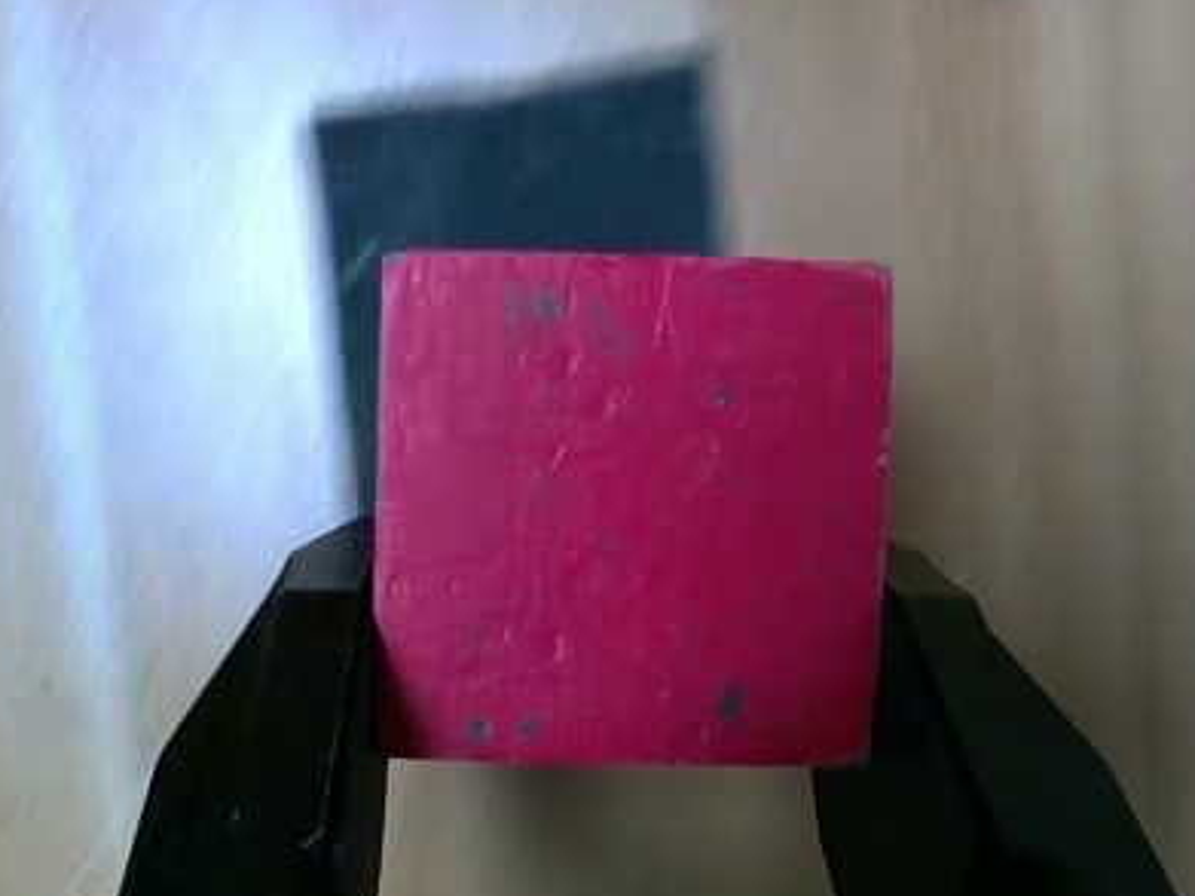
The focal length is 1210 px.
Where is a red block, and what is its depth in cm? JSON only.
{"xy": [634, 512], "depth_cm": 10.0}
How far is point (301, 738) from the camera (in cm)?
9.0
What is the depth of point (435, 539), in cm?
10.2
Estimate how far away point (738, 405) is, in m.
0.101
